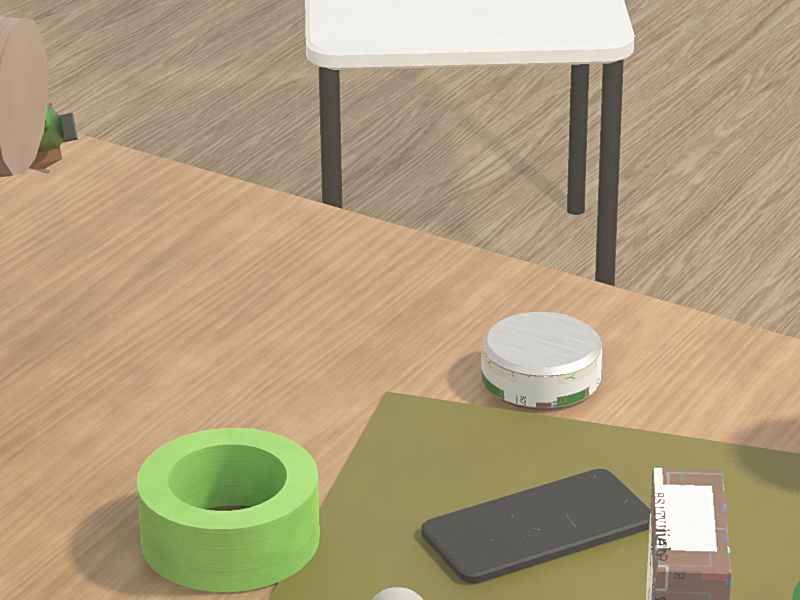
1. From the camera, how far is the phone at column 536, row 525? Give it in metres.
1.60 meters
2. Find the real distance, not the image one, between the phone at column 536, row 525 and the spot at column 420, row 323. Give it in metres.
0.28 meters
3. What's the depth of the can at column 541, row 360 in this frame? Give it in metres.
1.73 meters
4. Depth of the spot at column 541, row 34 from the viewer? Give it in metres.
3.31 meters
5. Tell me the distance from the viewpoint to the spot at column 550, row 348. Give it in metres.
1.74 meters
6. What's the length of the vector from the can at column 541, row 360 to the spot at column 335, row 336? Give it in metres.
0.18 meters
7. How much is the distance from the spot at column 541, row 34 to the spot at column 639, row 553? Give it in metres.
1.80 meters
8. Does the spot at column 420, row 323 lie farther from the camera than the spot at column 639, row 553? Answer yes or no.
Yes
